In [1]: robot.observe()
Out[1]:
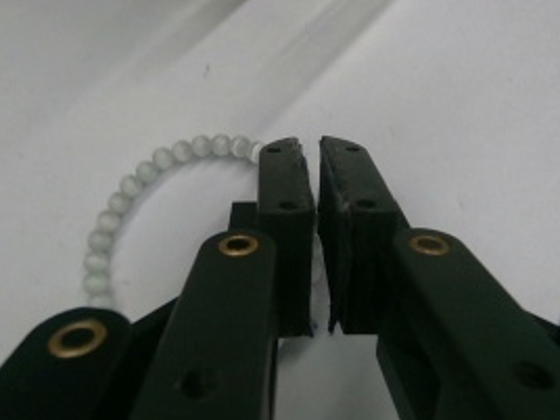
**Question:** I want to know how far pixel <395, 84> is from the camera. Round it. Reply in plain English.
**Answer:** Close to 13 cm.

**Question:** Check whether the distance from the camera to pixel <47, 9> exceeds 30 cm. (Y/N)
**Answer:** N

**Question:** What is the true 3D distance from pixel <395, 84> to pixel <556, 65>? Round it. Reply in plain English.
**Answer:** Around 5 cm.

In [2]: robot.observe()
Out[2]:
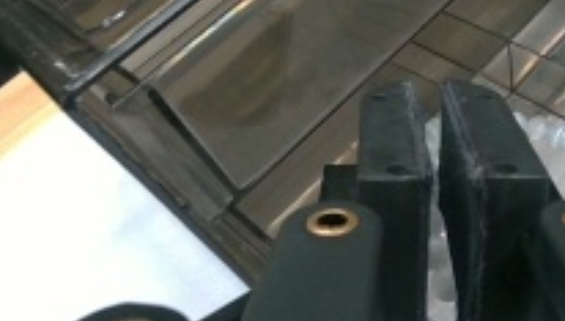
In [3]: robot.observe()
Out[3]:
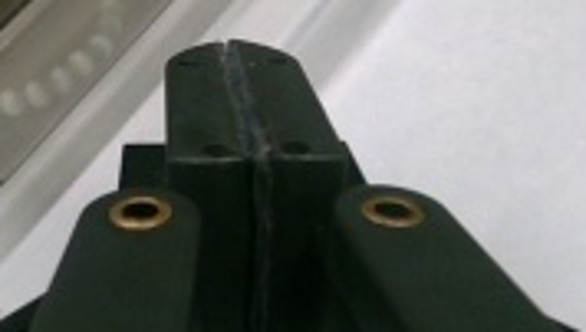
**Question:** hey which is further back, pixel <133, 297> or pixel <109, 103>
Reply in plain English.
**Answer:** Pixel <109, 103> is farther.

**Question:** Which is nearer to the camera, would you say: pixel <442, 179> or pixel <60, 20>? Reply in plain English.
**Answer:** Pixel <60, 20> is closer to the camera.

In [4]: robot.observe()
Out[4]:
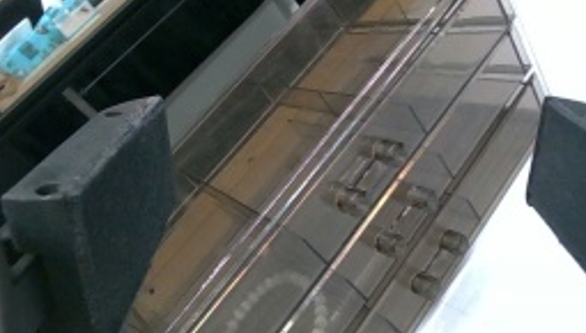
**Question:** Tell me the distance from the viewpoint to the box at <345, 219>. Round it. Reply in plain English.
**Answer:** Looks like 20 cm.

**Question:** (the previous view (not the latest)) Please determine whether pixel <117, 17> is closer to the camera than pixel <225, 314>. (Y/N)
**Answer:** N

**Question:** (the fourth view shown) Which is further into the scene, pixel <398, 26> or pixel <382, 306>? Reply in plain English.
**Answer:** Pixel <398, 26> is deeper.

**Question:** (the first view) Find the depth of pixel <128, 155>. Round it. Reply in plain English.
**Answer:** Approximately 13 cm.

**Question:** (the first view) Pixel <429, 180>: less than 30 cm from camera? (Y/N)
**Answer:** Y

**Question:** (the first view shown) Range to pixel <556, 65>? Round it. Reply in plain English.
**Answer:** It's 13 cm away.

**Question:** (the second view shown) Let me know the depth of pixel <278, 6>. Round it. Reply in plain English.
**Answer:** I'd estimate 11 cm.

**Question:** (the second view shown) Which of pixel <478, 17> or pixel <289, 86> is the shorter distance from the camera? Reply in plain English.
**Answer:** Pixel <289, 86>, by the look of it.

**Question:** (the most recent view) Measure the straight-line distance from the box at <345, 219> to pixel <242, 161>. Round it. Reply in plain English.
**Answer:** Just about 10 cm.

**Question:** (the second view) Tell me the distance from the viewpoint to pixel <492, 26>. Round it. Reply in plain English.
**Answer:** 14 cm, roughly.

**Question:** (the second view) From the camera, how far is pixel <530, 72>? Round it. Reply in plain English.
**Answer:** Approximately 16 cm.

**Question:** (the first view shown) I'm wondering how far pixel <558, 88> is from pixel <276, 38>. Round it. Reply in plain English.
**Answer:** About 8 cm.

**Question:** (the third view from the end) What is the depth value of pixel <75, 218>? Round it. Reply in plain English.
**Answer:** Approximately 24 cm.

